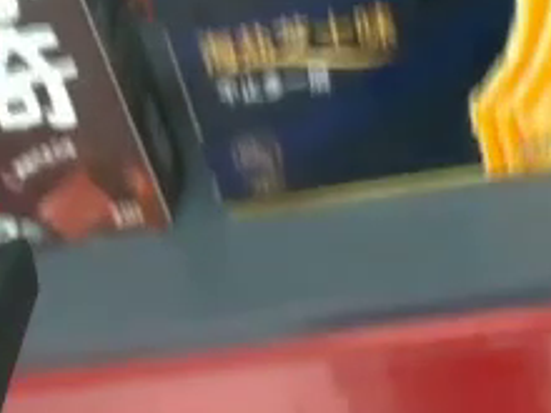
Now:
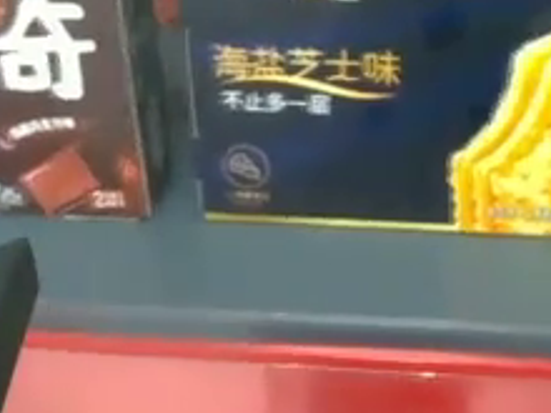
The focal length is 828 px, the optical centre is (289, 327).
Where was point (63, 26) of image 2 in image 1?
[41, 55]
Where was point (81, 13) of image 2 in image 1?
[55, 39]
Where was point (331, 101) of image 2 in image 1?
[331, 76]
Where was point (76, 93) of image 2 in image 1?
[70, 119]
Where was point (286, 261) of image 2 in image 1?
[317, 246]
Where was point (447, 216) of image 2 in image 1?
[475, 165]
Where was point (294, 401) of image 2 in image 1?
[350, 392]
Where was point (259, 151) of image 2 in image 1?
[267, 138]
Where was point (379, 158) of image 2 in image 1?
[392, 120]
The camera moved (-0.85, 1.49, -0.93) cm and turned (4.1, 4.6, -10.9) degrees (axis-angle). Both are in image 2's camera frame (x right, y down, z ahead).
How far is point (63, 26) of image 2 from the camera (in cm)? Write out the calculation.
Match in image 1: (41, 55)
Lens distortion: small
Corrected for the turn = (41, 55) rotated by (-4.1, -4.6, 10.9) degrees = (25, 65)
Disparity in y = 65 - 26 = 39 px
Pixels from centre = 65 - 327 = -262 px
Depth = (focal length * move down - pixels from centre * move ahead) / disparity = (828 * 1.49 - (-262) * (-0.93)) / 39 = (1233.72 - 243.66) / 39 = 990.06 / 39 = 25.4 cm
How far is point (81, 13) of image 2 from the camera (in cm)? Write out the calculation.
Match in image 1: (55, 39)
Lens distortion: small
Corrected for the turn = (55, 39) rotated by (-4.1, -4.6, 10.9) degrees = (42, 53)
Disparity in y = 53 - 13 = 40 px
Pixels from centre = 53 - 327 = -274 px
Depth = (focal length * move down - pixels from centre * move ahead) / disparity = (828 * 1.49 - (-274) * (-0.93)) / 40 = (1233.72 - 254.82) / 40 = 978.9 / 40 = 24.5 cm
